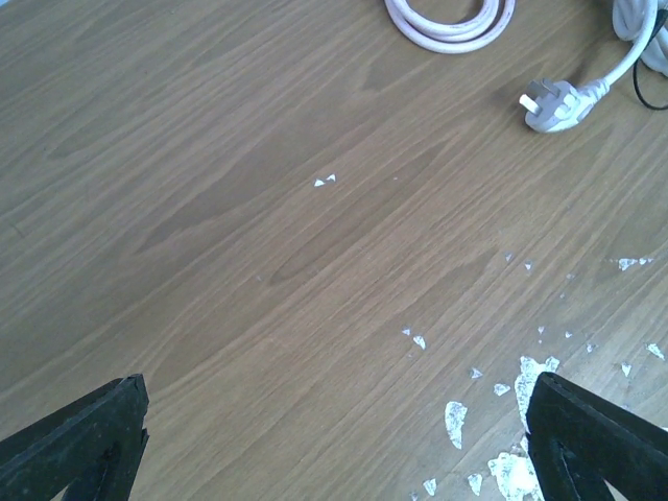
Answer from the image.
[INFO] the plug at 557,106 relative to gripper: 150 mm right, 44 mm up, 216 mm forward
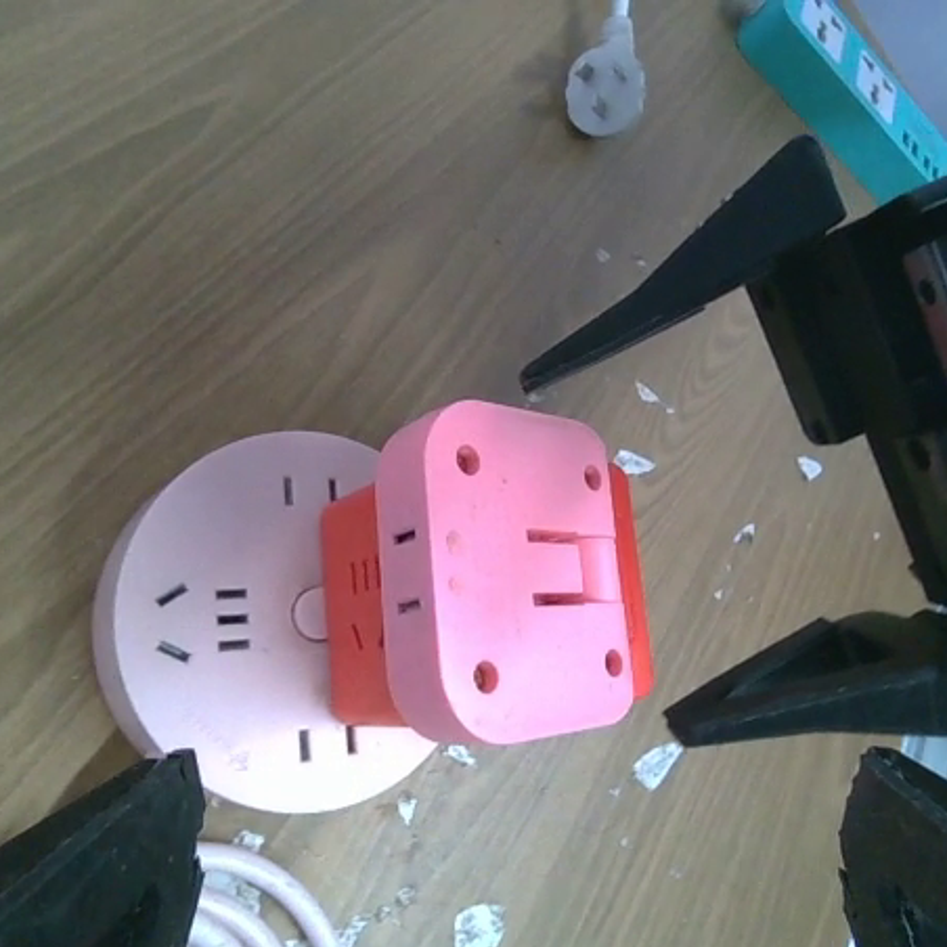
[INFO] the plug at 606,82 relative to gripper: 38 mm right, 87 mm up, 313 mm forward
